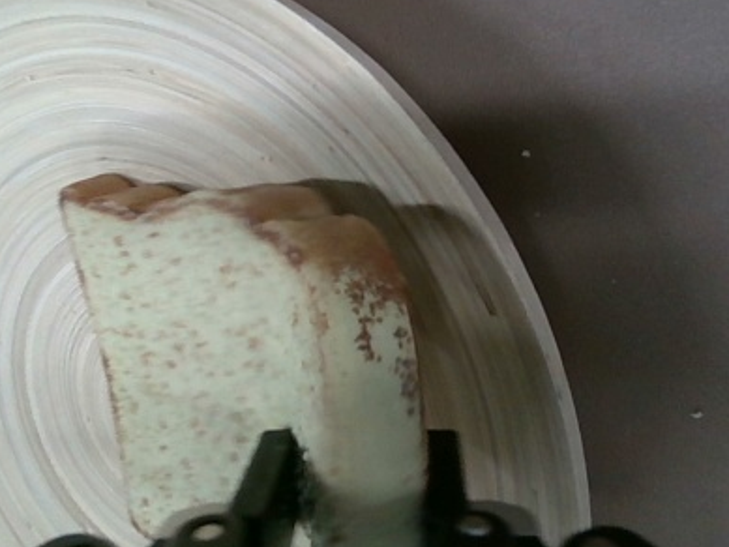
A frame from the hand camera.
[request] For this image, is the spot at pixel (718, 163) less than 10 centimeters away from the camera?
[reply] No.
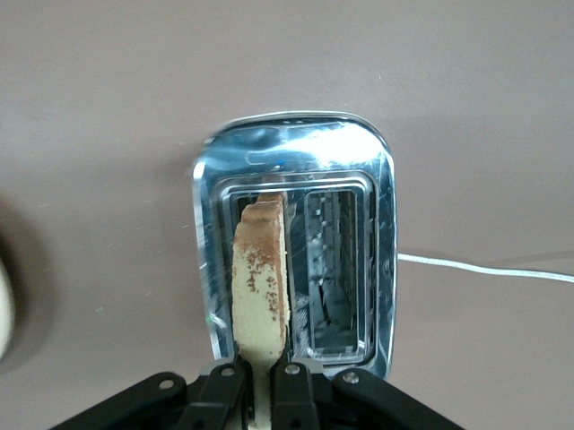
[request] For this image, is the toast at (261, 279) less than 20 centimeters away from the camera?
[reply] Yes.
